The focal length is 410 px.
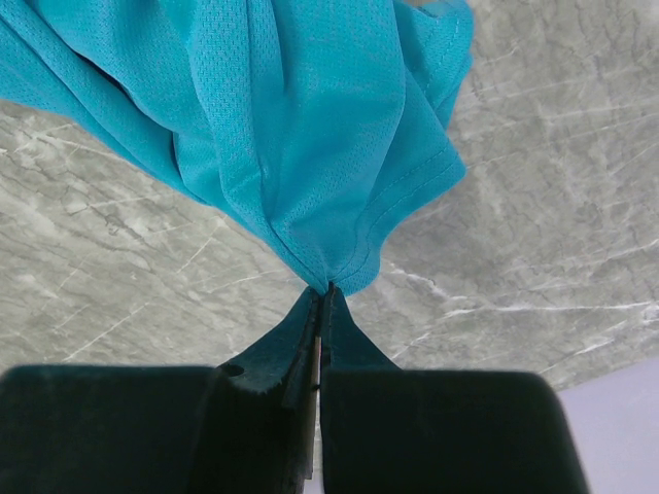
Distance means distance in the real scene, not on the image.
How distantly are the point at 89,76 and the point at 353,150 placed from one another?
0.096 metres

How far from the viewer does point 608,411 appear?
0.376 m

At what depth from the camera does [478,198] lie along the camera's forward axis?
8.87 inches

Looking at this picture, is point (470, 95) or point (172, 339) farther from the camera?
point (172, 339)

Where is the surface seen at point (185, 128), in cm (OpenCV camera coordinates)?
(-5.8, -4.4, 15.3)

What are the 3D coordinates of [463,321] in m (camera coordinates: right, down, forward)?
(0.093, 0.056, 0.296)

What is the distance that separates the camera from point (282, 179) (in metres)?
0.139

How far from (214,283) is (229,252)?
0.027m

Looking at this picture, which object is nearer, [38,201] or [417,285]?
[38,201]

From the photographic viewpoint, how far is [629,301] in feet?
0.993

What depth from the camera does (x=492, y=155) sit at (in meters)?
0.209

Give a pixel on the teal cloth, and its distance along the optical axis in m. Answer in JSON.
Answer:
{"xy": [310, 154], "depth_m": 0.139}

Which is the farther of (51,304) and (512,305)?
(512,305)

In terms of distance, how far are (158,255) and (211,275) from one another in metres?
0.032

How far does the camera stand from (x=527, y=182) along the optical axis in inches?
8.73

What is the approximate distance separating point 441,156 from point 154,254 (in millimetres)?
162

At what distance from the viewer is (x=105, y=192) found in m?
0.198

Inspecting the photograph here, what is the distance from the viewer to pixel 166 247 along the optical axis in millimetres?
224
